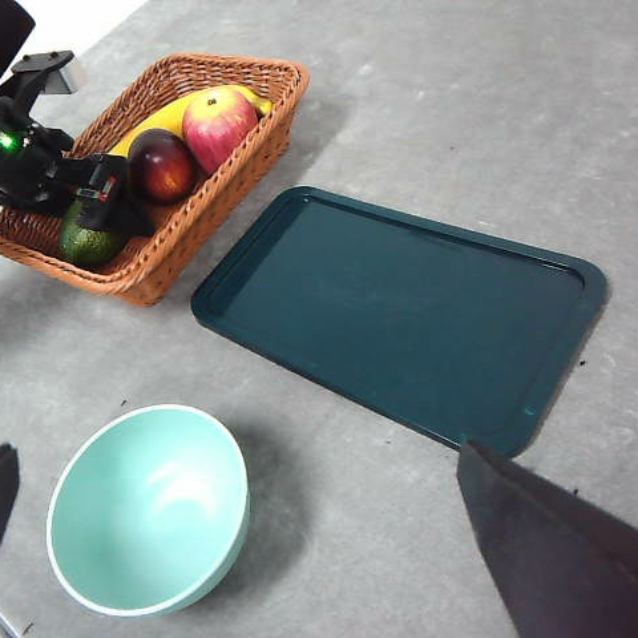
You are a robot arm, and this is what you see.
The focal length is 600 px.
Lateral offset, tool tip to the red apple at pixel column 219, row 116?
left: 15 millimetres
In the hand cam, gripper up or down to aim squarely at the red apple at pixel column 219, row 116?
up
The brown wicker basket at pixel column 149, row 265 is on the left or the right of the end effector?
left
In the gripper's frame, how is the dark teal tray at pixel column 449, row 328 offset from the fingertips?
right: 144 millimetres; down: 83 millimetres; forward: 273 millimetres
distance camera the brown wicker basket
443 millimetres
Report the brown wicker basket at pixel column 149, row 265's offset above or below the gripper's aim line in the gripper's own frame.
down: 52 millimetres
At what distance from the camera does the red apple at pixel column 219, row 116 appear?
519 millimetres
